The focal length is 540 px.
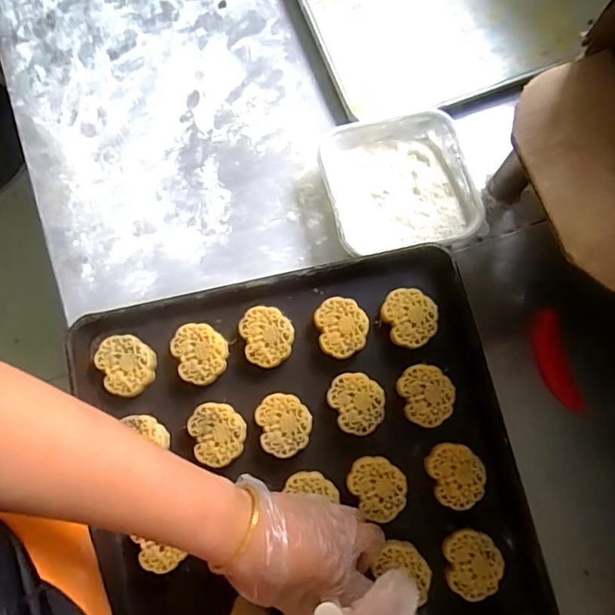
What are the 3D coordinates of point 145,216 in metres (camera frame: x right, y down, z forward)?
(-0.194, -0.108, 0.647)

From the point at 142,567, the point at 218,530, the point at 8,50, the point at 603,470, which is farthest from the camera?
the point at 8,50

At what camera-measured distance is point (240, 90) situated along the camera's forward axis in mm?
679

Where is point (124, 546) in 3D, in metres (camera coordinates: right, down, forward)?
(-0.176, 0.231, 0.523)

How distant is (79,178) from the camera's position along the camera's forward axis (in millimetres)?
657

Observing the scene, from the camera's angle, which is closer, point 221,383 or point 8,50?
point 221,383

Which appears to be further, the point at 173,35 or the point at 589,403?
the point at 173,35

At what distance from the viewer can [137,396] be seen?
54.6 cm

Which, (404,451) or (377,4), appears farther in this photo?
(377,4)

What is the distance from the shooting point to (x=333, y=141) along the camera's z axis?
0.612 metres

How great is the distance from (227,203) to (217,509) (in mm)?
381

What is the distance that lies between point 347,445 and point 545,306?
0.277 meters

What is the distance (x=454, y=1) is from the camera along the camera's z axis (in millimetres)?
702

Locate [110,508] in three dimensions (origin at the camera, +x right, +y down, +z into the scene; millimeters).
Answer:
(-130, 132, 358)

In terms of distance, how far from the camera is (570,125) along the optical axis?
1.054ft

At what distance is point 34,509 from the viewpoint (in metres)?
0.344

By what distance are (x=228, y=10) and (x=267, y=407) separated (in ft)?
1.691

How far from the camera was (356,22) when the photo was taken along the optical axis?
0.707 meters

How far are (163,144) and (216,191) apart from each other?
0.088m

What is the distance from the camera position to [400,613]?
351 millimetres

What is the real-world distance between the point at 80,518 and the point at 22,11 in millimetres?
666

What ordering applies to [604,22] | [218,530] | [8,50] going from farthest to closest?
[8,50] > [218,530] > [604,22]

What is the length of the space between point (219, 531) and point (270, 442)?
148 mm
